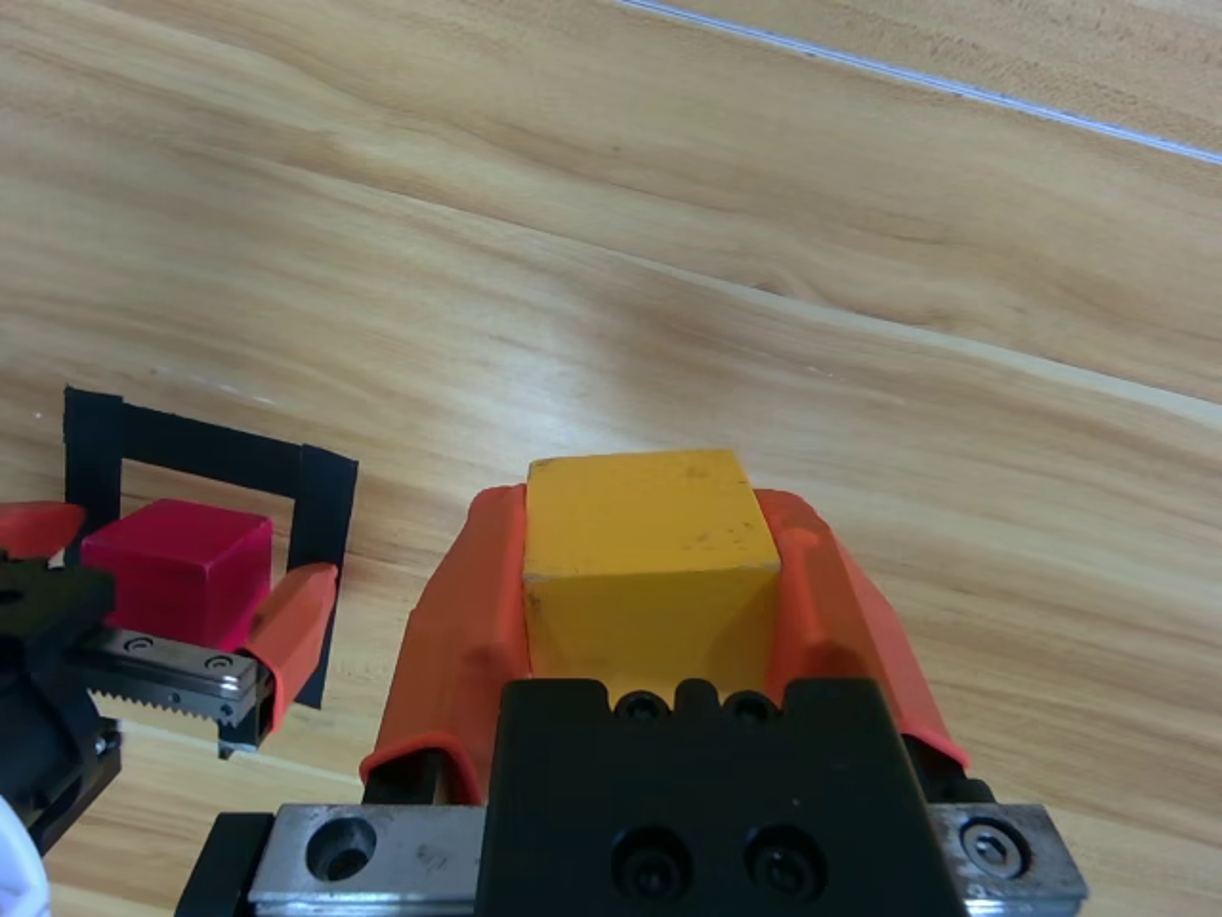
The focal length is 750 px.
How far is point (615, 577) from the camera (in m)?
0.112
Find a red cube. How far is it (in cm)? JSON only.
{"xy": [188, 564], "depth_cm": 22.3}
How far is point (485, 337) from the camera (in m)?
0.239
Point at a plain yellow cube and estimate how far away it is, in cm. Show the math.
Location: (652, 572)
Endpoints: (524, 584), (777, 569)
Size in pixels = sqrt((777 - 524)**2 + (584 - 569)**2) = 253 px
Real size ~ 3.9 cm
Distance from the camera = focal length * real size / size in pixels = 750 * 3.9 / 253 = 11.6 cm
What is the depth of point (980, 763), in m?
0.276
